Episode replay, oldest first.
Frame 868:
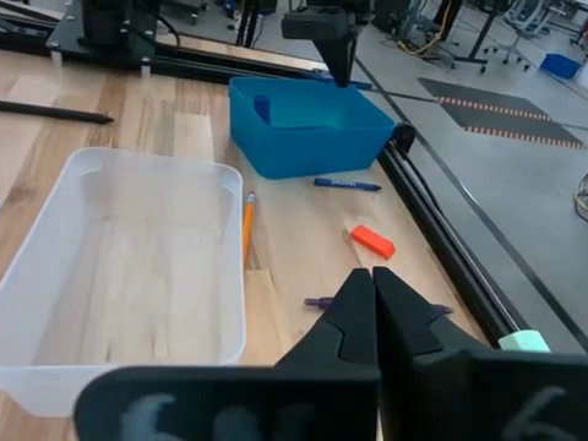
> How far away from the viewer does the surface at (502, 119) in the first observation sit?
3.421 meters
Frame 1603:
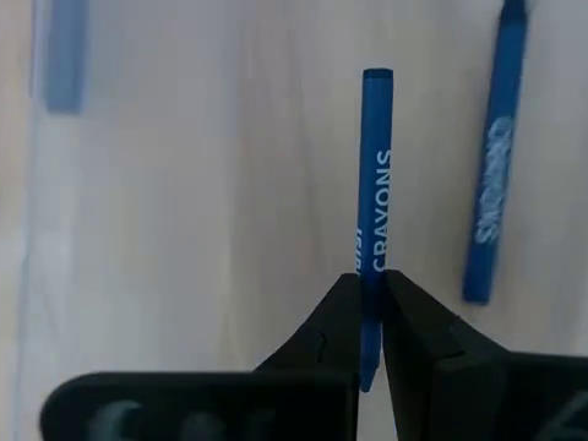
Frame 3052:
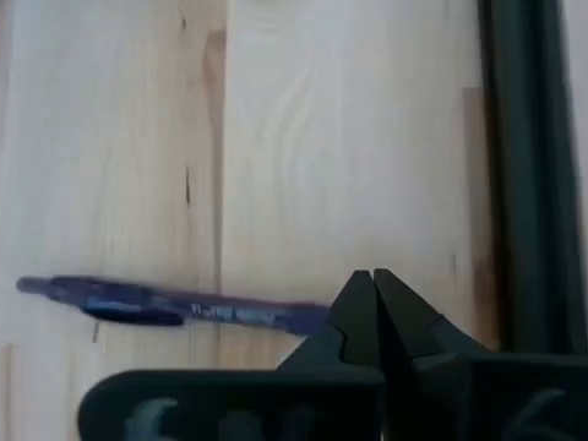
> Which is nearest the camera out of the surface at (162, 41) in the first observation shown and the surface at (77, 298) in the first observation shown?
the surface at (77, 298) in the first observation shown
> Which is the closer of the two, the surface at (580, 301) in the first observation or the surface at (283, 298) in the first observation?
the surface at (283, 298) in the first observation
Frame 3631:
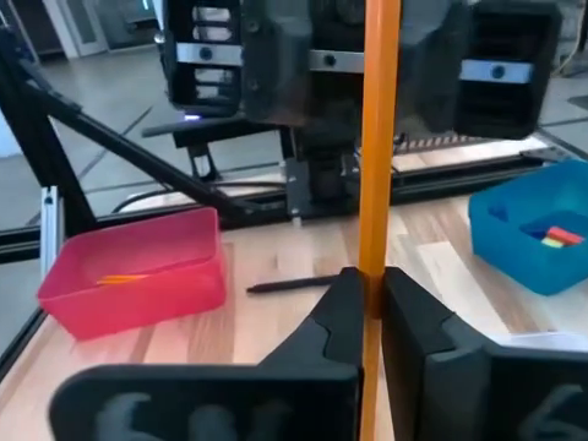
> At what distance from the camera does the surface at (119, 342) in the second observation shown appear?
0.162 meters
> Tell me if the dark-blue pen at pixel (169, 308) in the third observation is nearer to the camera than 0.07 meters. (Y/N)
N
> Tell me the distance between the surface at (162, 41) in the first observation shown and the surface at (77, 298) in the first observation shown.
0.482 meters
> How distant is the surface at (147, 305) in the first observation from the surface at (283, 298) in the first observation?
0.105 meters
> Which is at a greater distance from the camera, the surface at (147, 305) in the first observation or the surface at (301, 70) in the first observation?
the surface at (301, 70) in the first observation
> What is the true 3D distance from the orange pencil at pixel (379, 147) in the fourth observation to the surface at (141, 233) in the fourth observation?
0.487 meters
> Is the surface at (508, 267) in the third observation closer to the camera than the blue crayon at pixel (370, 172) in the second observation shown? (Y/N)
N
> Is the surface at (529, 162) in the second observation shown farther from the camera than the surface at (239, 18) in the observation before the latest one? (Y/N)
N
